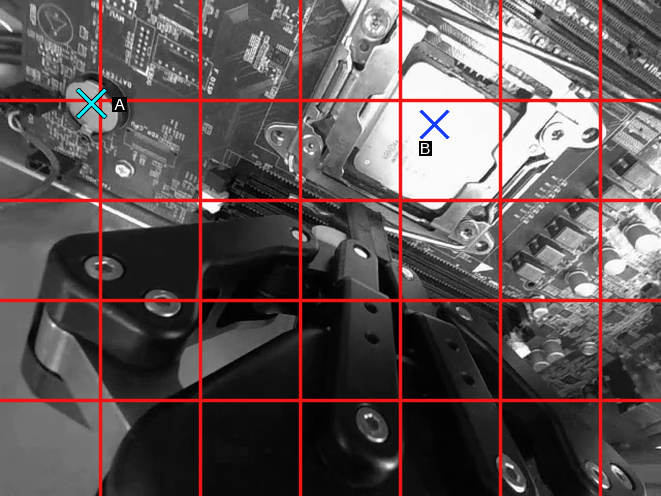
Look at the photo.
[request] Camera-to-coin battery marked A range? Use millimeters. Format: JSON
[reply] {"answer_mm": 151}
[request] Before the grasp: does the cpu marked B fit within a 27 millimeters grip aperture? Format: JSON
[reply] {"answer": false}
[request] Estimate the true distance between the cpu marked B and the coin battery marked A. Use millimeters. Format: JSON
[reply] {"answer_mm": 125}
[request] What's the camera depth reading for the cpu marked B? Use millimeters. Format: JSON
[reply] {"answer_mm": 137}
